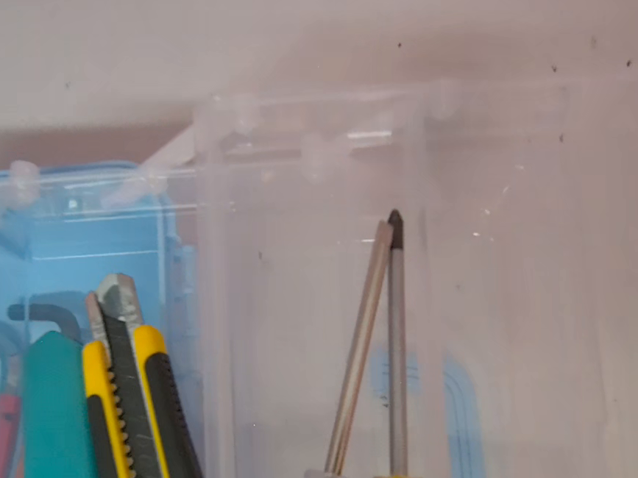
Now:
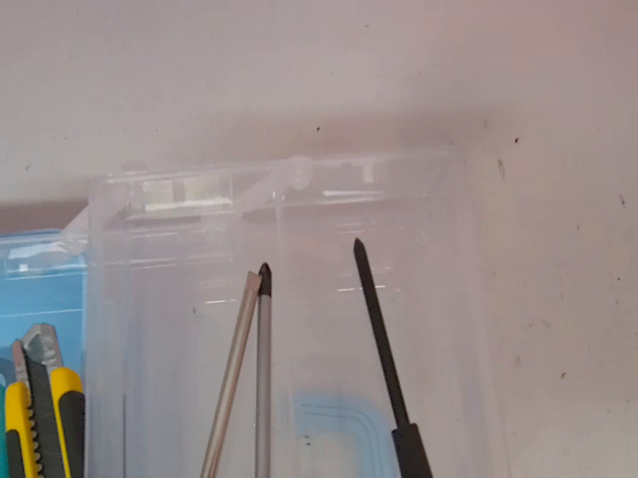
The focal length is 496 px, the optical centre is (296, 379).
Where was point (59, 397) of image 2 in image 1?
[144, 359]
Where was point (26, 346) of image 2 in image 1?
[100, 299]
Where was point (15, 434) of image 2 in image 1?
[96, 400]
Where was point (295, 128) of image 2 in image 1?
[373, 43]
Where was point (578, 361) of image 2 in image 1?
out of view
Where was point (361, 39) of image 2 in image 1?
out of view
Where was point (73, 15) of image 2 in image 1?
out of view
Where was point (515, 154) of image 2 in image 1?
[627, 79]
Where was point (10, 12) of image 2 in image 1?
out of view
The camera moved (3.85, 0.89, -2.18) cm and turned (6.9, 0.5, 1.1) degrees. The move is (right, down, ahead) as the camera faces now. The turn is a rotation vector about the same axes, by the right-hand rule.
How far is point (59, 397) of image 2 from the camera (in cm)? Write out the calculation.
Match in image 1: (144, 359)
Lens distortion: small
Without the rotation = (144, 359) rotated by (-6.9, -0.5, -1.1) degrees = (139, 422)
Shift in x = 139 − 59 = 80 px
Pixels from centre = 139 − 296 = -157 px
Depth = (focal length × move right − pixels from centre × move ahead) ÷ shift = (496 × 3.85 − (-157) × (-2.18)) ÷ 80 = (1909.6 − 342.26) ÷ 80 = 1567.34 ÷ 80 = 19.6 cm
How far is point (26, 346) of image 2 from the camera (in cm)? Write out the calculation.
Match in image 1: (100, 299)
Lens distortion: small
Without the rotation = (100, 299) rotated by (-6.9, -0.5, -1.1) degrees = (96, 363)
Shift in x = 96 − 26 = 70 px
Pixels from centre = 96 − 296 = -200 px
Depth = (focal length × move right − pixels from centre × move ahead) ÷ shift = (496 × 3.85 − (-200) × (-2.18)) ÷ 70 = (1909.6 − 436) ÷ 70 = 1473.6 ÷ 70 = 21.1 cm
